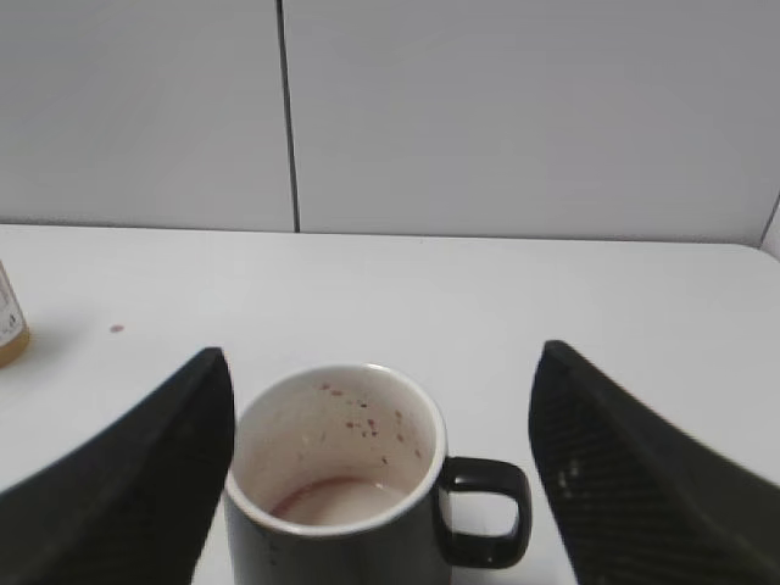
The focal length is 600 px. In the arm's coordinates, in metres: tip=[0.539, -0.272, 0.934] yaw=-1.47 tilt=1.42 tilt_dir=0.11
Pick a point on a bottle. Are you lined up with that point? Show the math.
Bottle: pixel (15, 334)
Where the gripper would land if lowered vertically: below the image
Gap right in the image ≈ -0.227 m
Gap up in the image ≈ 0.206 m
Image right, in the arm's axes = (cos(yaw), sin(yaw)) = (cos(-1.47), sin(-1.47)) = (0.101, -0.995)
Image up, in the arm's axes = (-sin(yaw), cos(yaw)) = (0.995, 0.101)
Move = gap right × image right + gap up × image up = -0.227 × (0.101, -0.995) + 0.206 × (0.995, 0.101) = (0.182, 0.247) m
Target = tip + move = (0.539, -0.272) + (0.182, 0.247) = (0.721, -0.025) m
Distance to move = √(0.182² + 0.247²) = 0.307 m
Lined up (within 0.02 m)? 0.307 ≥ 0.02, so no
